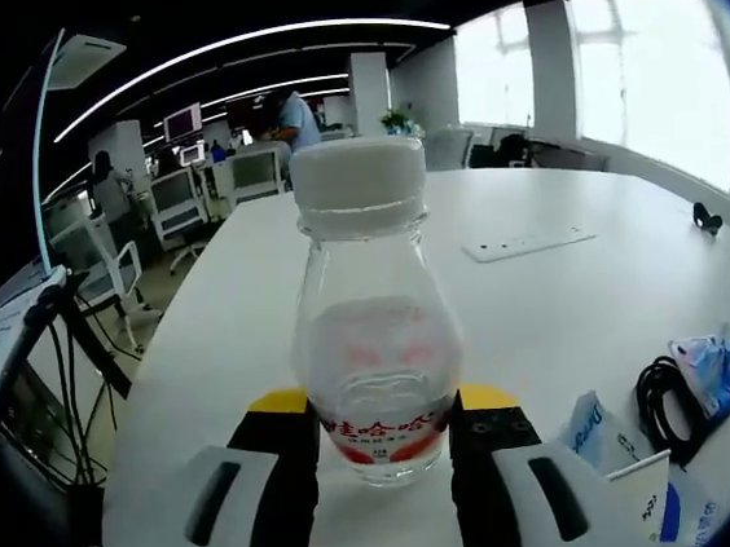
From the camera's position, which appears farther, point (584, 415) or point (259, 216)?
point (259, 216)

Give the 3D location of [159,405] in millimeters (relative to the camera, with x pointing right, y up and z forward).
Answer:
(-200, -127, 186)

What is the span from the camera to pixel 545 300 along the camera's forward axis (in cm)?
26.1

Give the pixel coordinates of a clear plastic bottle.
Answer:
[372,342]

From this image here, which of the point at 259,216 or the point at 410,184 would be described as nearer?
the point at 410,184

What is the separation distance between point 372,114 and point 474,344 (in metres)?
5.643

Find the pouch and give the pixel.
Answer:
[620, 451]

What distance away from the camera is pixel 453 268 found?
342 mm

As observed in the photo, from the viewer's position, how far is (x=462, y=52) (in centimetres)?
302.9

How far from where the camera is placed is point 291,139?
203.5 centimetres

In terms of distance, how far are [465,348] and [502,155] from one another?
252.9 centimetres

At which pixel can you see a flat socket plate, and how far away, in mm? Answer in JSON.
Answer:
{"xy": [530, 243], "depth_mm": 378}

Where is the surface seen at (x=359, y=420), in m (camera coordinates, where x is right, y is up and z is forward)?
(-0.002, -0.045, 0.075)

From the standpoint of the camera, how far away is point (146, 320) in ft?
5.066

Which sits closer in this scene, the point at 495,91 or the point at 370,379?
the point at 370,379

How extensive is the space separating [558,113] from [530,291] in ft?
9.750

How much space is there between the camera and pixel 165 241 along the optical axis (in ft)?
6.472

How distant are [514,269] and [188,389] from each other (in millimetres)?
402

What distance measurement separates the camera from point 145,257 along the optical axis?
244.6 cm

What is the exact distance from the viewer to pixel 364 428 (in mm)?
76

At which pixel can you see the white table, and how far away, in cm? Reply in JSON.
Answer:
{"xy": [557, 303], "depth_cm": 25.5}
